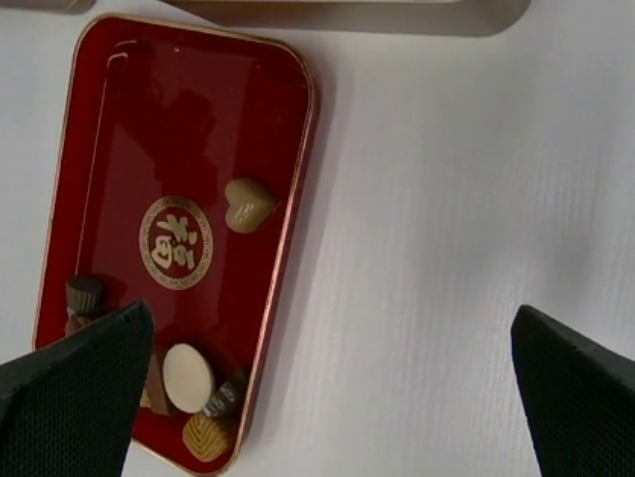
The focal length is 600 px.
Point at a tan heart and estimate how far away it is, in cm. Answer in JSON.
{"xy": [252, 204], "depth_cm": 31.2}
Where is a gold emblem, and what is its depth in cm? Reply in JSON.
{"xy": [175, 230], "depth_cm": 34.8}
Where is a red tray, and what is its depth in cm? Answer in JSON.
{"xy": [181, 110], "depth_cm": 34.0}
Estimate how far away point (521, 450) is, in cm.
26.9
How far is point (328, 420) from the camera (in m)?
0.31
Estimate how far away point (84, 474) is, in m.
0.11
